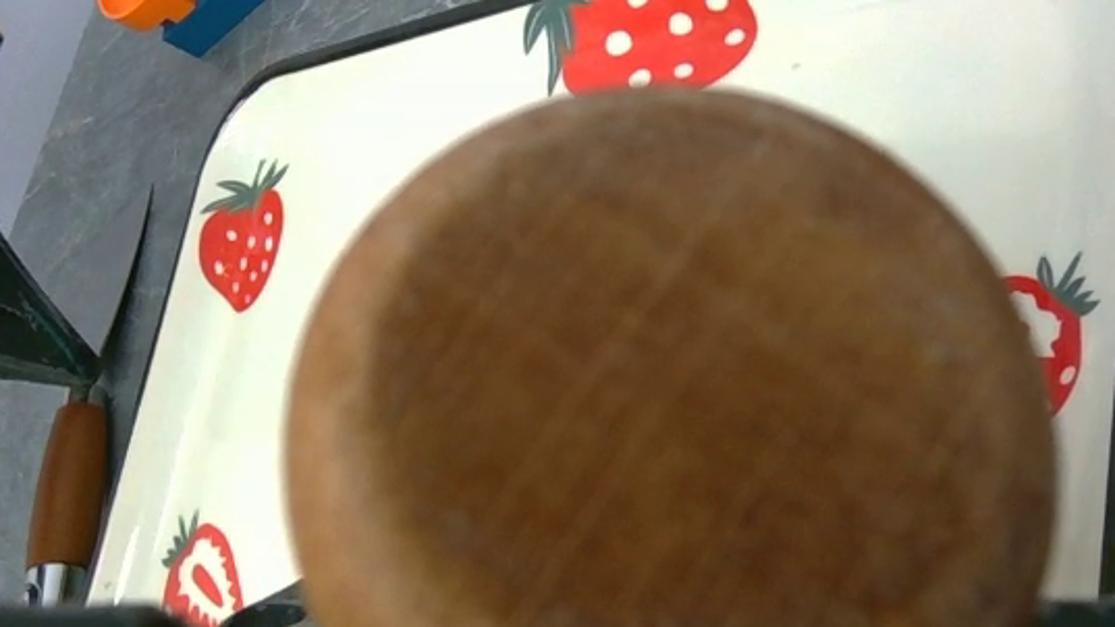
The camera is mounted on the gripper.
Let me know the depth of the tray. (Unit: cm)
19.0 cm
Hey, how wide's the handle seen at (x=73, y=470) (cm)?
2.8 cm
Guess the length of the handle seen at (x=73, y=470). (Unit: cm)
7.2 cm
